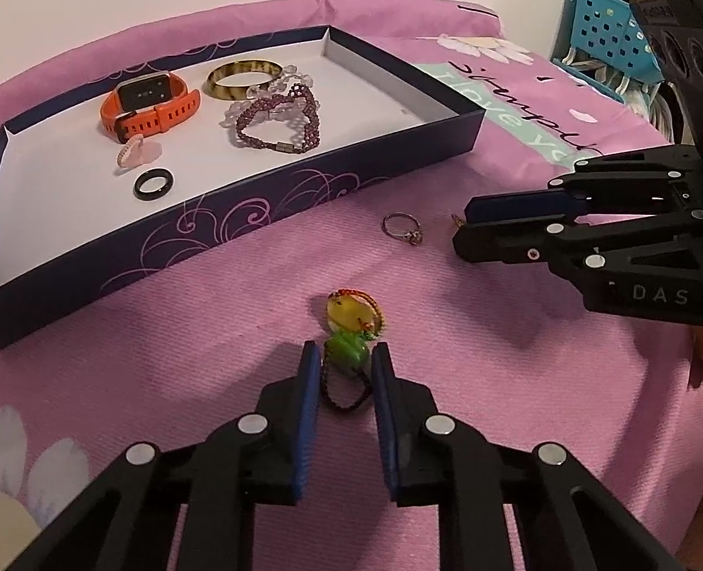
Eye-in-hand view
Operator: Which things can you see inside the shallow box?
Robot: The box holds an orange-strapped watch, a mottled bangle, beaded bracelets, a black ring and a small pale pink piece.
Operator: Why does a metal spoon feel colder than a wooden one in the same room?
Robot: Metal conducts heat away from your skin faster than wood does.
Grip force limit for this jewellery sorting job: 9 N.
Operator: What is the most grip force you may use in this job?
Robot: The grip force must not go above 9 N.
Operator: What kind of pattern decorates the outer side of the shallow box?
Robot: Pink swirling scrollwork
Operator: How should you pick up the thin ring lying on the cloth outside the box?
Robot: Close your jaws gently on its band and lift slowly so it doesn't bend or slip away.
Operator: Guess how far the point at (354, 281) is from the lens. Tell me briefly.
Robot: About 0.153 m.
